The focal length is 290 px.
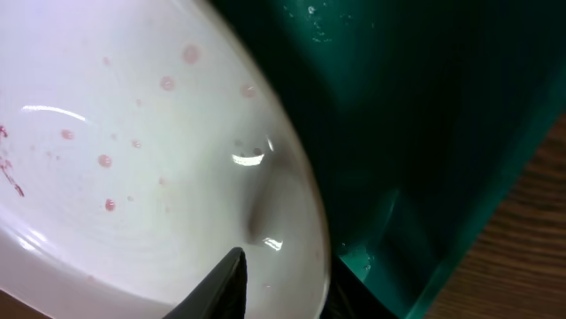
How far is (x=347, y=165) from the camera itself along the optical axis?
0.284 feet

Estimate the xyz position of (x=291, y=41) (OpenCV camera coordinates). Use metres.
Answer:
(0.003, -0.030, 0.074)

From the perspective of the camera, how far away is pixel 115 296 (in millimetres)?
149

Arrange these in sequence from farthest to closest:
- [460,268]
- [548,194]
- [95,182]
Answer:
[95,182] → [460,268] → [548,194]

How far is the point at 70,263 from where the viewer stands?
5.93 inches

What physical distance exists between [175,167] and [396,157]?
0.075m

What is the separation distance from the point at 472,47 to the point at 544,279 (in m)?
0.075

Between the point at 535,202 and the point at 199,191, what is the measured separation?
0.102m

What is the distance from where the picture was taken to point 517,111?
0.070 metres

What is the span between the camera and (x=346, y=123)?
0.081 metres

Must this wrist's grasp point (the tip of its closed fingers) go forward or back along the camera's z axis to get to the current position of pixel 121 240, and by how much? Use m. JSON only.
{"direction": "forward", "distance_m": 0.038}

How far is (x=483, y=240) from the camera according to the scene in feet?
0.284

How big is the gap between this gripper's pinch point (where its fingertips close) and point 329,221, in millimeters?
22

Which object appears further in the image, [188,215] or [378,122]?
[188,215]

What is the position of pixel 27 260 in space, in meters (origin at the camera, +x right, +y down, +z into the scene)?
(-0.136, 0.055, 0.153)

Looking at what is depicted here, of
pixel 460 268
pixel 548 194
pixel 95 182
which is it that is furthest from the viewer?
pixel 95 182

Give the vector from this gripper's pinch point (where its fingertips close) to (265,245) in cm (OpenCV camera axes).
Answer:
(-0.5, -0.3, 1.0)

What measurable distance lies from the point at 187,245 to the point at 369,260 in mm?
72

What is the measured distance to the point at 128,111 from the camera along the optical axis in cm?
9.8

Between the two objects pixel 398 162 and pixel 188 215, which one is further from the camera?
pixel 188 215

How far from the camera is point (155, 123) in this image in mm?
98

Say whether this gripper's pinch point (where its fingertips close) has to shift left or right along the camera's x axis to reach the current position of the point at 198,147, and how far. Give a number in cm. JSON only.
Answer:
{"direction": "left", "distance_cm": 2.7}

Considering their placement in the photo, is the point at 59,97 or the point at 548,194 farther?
the point at 59,97

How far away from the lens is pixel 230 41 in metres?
0.078

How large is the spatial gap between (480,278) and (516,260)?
0.50 inches

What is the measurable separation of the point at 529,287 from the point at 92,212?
0.170 meters

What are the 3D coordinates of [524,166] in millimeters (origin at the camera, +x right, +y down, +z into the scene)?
(63, 2, 74)
